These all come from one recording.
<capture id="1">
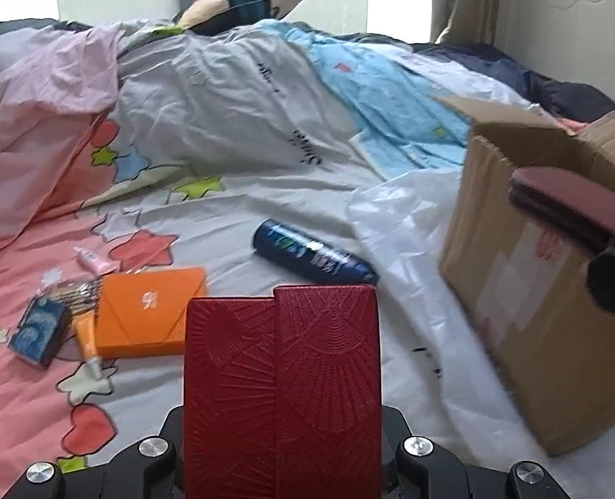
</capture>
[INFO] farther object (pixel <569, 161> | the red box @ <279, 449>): pixel <569, 161>
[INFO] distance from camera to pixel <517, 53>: 132.3 cm
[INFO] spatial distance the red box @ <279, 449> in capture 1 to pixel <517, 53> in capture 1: 180.1 cm
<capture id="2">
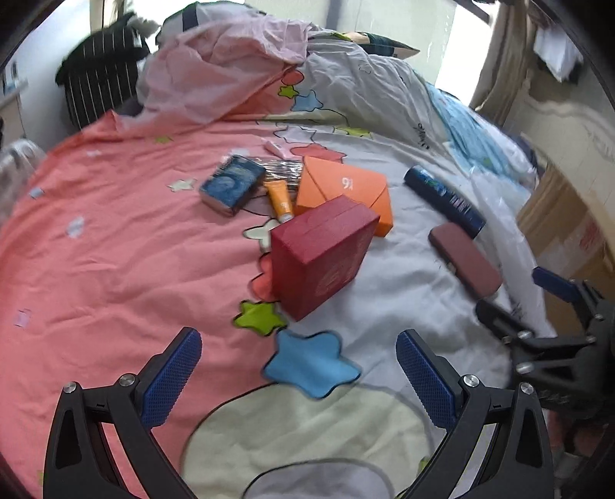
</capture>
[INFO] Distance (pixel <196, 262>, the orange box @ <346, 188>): 16.1 cm
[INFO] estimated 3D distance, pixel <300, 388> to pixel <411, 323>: 10.5 cm
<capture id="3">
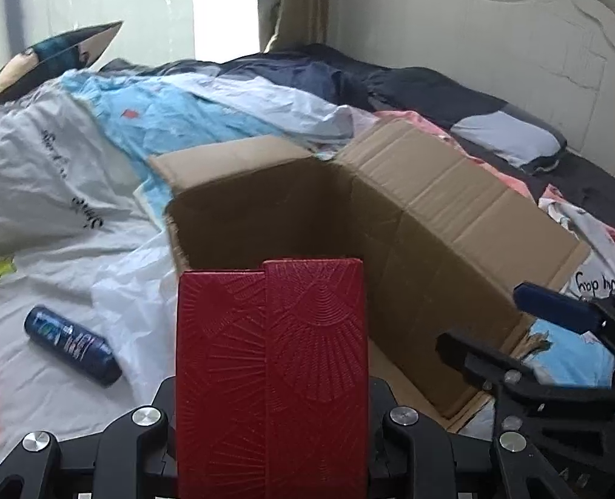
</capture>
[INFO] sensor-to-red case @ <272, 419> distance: 5.8 cm
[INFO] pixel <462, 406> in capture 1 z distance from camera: 23.5 cm
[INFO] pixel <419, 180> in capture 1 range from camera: 44.8 cm
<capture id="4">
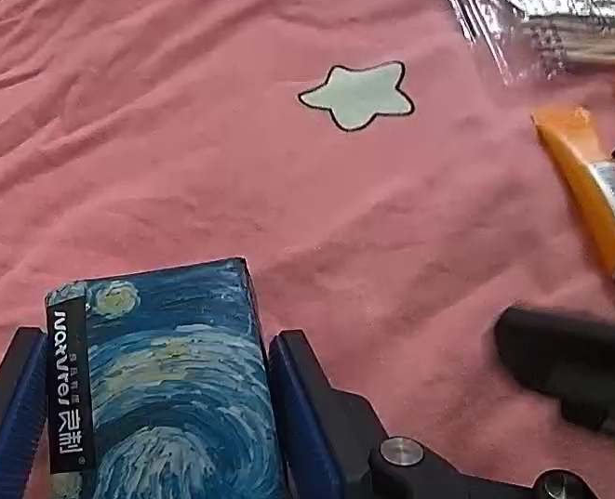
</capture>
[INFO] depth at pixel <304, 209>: 14.5 cm
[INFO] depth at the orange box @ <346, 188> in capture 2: 23.1 cm
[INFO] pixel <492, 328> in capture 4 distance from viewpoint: 13.2 cm
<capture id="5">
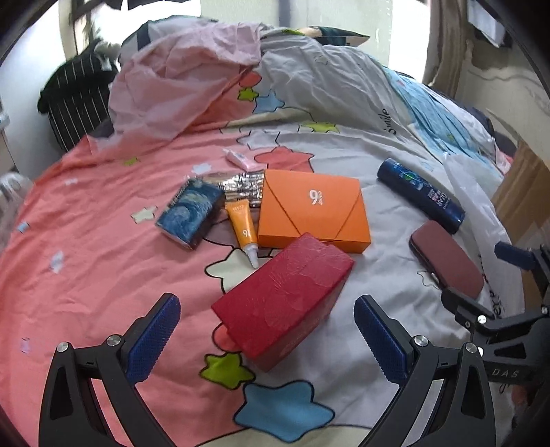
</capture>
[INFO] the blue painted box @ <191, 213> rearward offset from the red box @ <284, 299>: 9.5 cm
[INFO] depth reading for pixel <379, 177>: 24.8 cm
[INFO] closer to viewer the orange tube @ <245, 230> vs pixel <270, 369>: pixel <270, 369>
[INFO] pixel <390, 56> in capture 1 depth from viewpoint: 73.9 cm
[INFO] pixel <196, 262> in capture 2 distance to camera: 18.8 cm
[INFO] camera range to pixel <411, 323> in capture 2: 17.7 cm
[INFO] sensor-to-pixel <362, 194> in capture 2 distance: 23.1 cm
